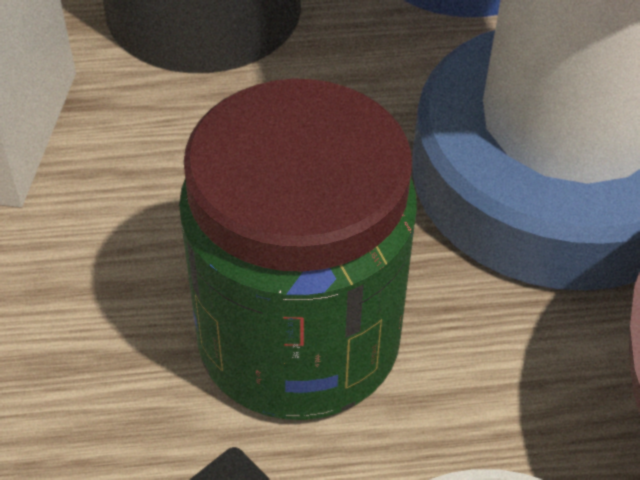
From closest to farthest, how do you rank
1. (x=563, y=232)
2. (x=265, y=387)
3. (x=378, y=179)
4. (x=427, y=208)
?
(x=378, y=179) < (x=265, y=387) < (x=563, y=232) < (x=427, y=208)

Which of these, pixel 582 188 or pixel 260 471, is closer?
pixel 260 471

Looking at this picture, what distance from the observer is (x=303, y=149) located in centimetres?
31.2

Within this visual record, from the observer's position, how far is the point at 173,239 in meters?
0.414

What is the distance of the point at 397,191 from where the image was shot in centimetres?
30.4

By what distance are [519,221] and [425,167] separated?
4.5 cm

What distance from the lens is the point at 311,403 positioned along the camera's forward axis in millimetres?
352

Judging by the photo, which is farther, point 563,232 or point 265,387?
point 563,232

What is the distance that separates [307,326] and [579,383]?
112 millimetres

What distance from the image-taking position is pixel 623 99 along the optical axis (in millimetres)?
356

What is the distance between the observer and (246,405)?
1.184 ft

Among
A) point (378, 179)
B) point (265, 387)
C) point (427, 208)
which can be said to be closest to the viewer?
point (378, 179)

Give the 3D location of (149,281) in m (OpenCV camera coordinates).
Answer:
(-0.062, 0.015, 0.402)

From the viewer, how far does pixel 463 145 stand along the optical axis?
0.398 meters

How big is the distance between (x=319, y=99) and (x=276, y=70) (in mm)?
152

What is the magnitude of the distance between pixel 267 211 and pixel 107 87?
0.192 meters

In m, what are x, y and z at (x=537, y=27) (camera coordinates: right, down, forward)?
(0.069, -0.067, 0.348)

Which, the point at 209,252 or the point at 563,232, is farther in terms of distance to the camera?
the point at 563,232

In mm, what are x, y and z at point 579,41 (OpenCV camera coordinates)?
(80, -61, 341)

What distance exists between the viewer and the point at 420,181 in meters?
0.416

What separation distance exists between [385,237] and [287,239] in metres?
0.031

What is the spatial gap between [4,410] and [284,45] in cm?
20.4

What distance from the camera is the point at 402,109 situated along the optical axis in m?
0.459
